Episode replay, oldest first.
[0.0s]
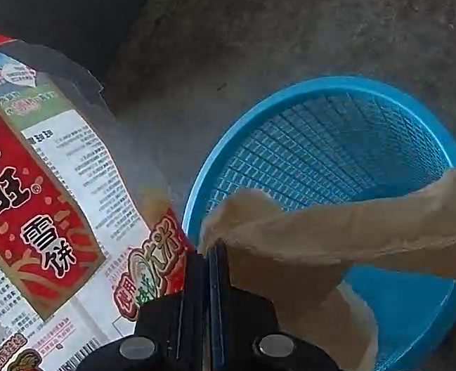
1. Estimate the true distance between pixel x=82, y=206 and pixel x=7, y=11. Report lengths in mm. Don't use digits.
Eight hundred seventeen millimetres.
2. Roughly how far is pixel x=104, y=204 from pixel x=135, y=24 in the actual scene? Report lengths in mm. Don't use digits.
Nine hundred ten millimetres.
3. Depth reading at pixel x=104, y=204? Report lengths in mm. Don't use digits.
Two hundred millimetres.
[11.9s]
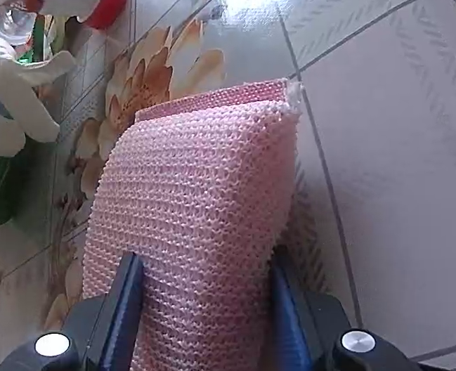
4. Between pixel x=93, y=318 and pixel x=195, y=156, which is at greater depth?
Pixel x=195, y=156.
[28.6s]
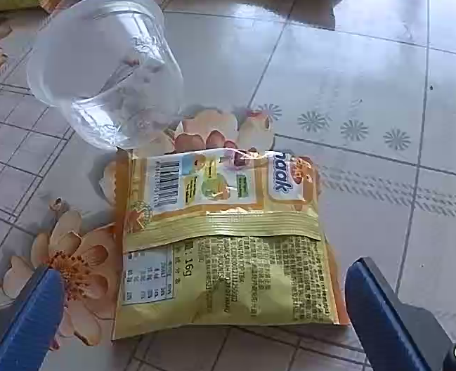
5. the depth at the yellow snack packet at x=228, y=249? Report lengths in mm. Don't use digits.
One hundred sixty-six millimetres.
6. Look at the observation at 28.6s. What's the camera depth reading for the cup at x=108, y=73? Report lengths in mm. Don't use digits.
One hundred ninety-one millimetres.
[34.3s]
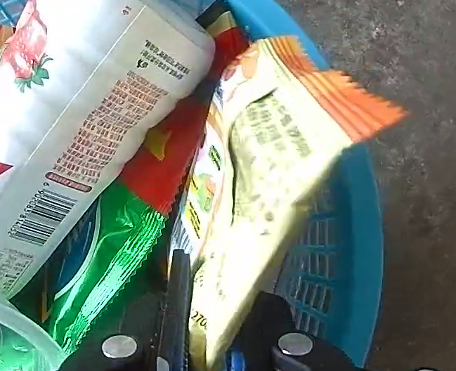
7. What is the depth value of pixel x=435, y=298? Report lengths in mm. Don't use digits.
Three hundred thirty millimetres.
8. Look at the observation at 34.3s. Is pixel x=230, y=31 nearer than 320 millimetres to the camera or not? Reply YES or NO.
YES.
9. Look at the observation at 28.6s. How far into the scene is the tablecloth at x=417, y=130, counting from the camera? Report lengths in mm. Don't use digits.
Two hundred twenty-one millimetres.
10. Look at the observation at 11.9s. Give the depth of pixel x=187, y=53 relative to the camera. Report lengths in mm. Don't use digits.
Two hundred millimetres.
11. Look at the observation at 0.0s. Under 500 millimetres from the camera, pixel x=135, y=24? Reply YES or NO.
NO.
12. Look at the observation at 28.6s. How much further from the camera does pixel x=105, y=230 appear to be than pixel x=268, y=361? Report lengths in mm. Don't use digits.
Forty-four millimetres.
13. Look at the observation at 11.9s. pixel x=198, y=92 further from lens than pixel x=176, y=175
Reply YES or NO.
YES.
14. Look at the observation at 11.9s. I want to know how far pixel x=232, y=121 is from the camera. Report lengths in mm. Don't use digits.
One hundred fourteen millimetres.
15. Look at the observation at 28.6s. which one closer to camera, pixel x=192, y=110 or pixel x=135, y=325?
Pixel x=135, y=325.
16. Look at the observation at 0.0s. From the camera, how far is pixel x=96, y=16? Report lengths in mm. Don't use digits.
Nine hundred thirty millimetres.
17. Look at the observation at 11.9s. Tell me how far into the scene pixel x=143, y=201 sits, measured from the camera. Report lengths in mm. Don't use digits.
One hundred twenty-six millimetres.
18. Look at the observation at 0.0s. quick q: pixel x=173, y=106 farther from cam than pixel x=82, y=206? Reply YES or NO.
YES.
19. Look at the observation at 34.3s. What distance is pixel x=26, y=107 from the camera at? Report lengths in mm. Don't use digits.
One hundred sixteen millimetres.
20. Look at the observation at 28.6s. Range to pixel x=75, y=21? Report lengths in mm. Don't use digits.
One hundred eighty-six millimetres.
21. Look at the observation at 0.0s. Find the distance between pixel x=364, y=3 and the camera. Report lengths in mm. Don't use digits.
Five hundred ninety-one millimetres.
